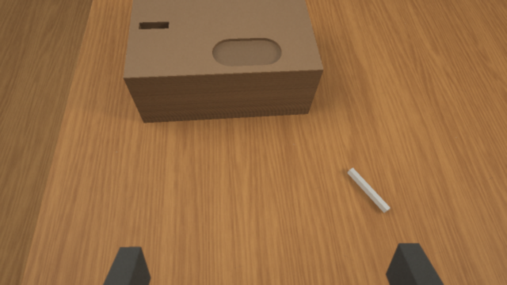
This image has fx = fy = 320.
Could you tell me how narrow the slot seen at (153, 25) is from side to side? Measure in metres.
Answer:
0.01
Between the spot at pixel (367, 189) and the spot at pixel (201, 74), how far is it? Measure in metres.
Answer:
0.19
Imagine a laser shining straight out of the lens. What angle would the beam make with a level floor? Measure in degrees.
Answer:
61
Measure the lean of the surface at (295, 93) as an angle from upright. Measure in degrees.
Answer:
0
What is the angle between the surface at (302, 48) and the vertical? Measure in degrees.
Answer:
90
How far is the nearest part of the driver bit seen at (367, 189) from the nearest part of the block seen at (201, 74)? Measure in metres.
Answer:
0.08
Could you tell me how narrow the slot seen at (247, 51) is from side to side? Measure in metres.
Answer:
0.03
